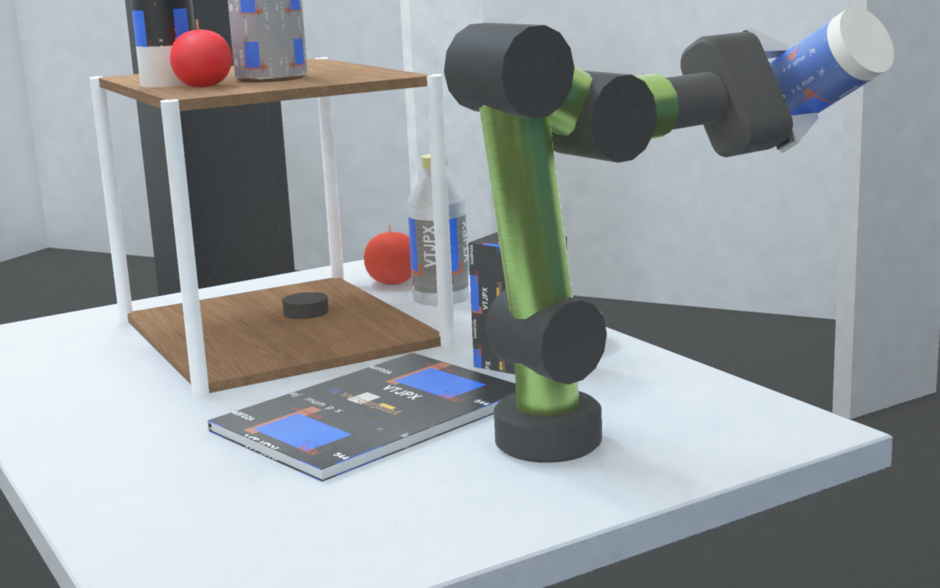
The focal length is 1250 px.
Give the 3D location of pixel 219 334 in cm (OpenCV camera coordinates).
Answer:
(-27.4, 4.4, 136.7)

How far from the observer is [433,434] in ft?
3.538

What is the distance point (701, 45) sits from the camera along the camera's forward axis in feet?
3.549

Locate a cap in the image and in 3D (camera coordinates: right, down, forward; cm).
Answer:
(305, 305), at (-18.5, 1.3, 140.4)

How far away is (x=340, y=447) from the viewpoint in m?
1.037

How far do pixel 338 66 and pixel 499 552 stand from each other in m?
0.702

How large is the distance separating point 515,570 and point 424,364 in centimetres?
40.1

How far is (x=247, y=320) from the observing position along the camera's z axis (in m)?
1.414

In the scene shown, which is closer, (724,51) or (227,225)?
(724,51)

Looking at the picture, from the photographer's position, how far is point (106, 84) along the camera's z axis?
1.359m

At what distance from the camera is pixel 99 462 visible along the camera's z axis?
105.6 cm

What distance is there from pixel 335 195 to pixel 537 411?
24.26 inches

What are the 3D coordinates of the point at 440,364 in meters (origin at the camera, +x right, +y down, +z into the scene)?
(-0.029, 0.069, 1.232)

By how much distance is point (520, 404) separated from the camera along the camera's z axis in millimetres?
1033

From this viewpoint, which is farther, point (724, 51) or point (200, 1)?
point (200, 1)

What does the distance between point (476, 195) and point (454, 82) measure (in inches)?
77.00

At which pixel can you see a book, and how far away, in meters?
[363,414], 1.106 meters

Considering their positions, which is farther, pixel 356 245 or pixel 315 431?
pixel 356 245

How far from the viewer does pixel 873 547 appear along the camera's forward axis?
8.157 ft
